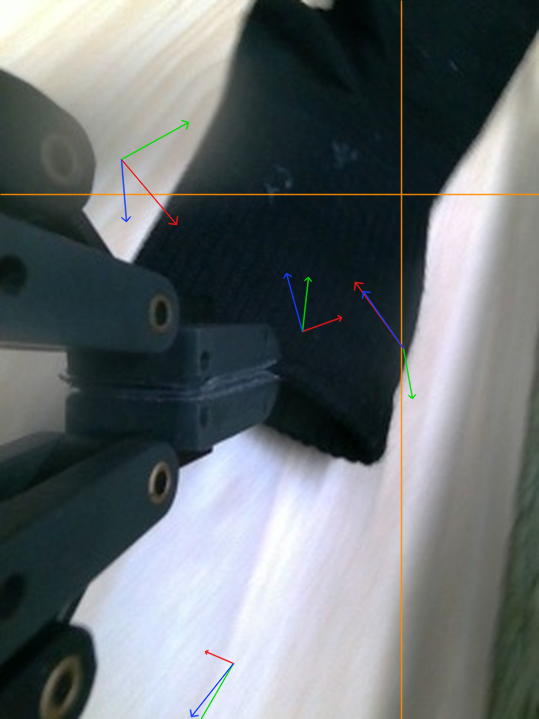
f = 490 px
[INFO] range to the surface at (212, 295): 100 mm
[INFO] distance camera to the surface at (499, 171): 176 mm
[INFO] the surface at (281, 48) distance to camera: 153 mm
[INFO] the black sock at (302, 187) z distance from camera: 130 mm
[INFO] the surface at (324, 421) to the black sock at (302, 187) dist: 66 mm
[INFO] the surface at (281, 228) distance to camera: 120 mm
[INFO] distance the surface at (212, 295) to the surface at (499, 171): 136 mm
